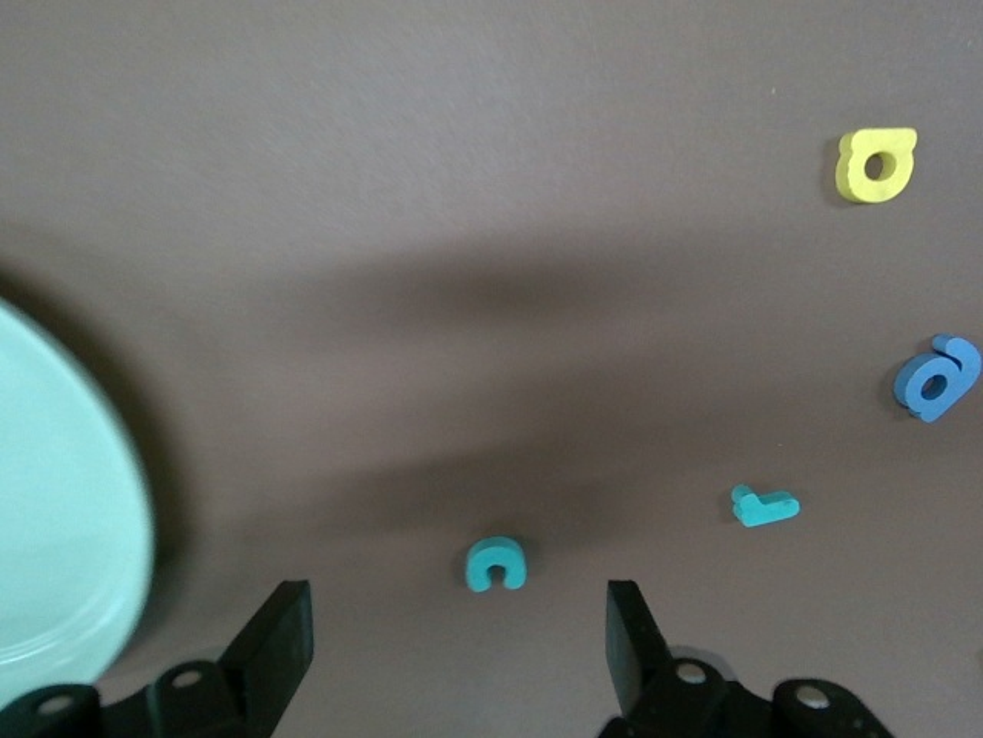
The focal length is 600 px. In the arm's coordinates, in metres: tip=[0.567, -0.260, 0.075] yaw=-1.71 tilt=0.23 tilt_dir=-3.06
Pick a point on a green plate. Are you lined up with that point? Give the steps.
Green plate: pixel (77, 523)
Where the gripper would land: (459, 469)
Gap right in the picture: about -0.146 m
Gap up in the picture: about -0.009 m
Picture right, in the arm's axes = (cos(yaw), sin(yaw)) = (cos(-1.71), sin(-1.71)) = (-0.139, -0.990)
Picture up, in the arm's axes = (-sin(yaw), cos(yaw)) = (0.990, -0.139)
Move = gap right * picture right + gap up * picture up = -0.146 * (-0.139, -0.990) + (-0.009) * (0.990, -0.139) = (0.011, 0.146) m
Goal = tip + move = (0.567, -0.260) + (0.011, 0.146) = (0.578, -0.114) m
Distance to move = sqrt(0.011^2 + 0.146^2) = 0.146 m
Lined up (within 0.02 m)? 0.146 >= 0.02, so no
